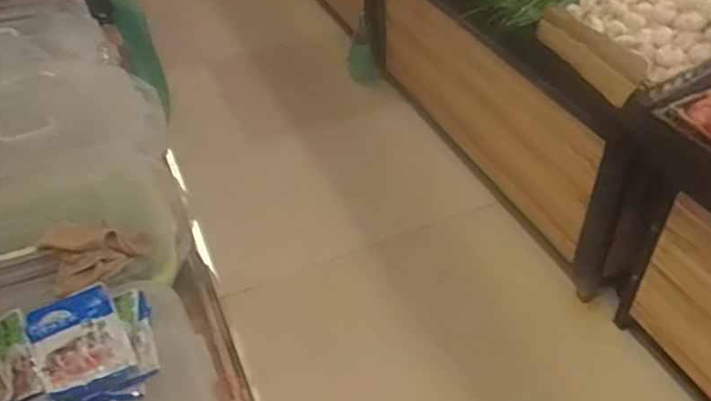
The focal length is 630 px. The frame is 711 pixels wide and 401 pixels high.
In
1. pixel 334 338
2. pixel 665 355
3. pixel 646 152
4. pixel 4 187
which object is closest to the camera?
pixel 4 187

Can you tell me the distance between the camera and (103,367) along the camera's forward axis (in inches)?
32.47

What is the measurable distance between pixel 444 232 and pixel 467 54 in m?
0.688

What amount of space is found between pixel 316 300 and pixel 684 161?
1.714 metres

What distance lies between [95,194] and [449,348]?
1.834 m

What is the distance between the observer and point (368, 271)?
265.0 cm

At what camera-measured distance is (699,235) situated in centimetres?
158.3

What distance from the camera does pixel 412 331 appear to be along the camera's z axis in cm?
280.8

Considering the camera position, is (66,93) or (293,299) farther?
(293,299)

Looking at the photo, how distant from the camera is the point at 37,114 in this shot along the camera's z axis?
4.547ft

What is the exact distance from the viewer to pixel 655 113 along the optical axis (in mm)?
1490

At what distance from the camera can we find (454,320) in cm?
262.7

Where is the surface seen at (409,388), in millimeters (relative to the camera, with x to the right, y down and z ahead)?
(238, 832, 2813)

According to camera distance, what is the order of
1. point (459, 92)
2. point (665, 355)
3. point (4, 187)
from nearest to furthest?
1. point (4, 187)
2. point (665, 355)
3. point (459, 92)

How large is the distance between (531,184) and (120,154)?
4.934 feet

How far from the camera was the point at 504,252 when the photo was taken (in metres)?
2.404

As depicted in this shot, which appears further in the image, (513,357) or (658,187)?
(513,357)

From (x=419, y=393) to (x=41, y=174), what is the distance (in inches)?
79.02

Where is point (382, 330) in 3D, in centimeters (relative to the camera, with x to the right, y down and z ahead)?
(12.1, 58.8, 286.0)

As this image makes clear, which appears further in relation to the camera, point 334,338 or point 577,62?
point 334,338

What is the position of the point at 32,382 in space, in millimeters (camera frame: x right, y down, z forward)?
(-410, 231, 799)

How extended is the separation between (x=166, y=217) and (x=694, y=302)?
1363 mm

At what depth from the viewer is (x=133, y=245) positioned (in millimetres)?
1026
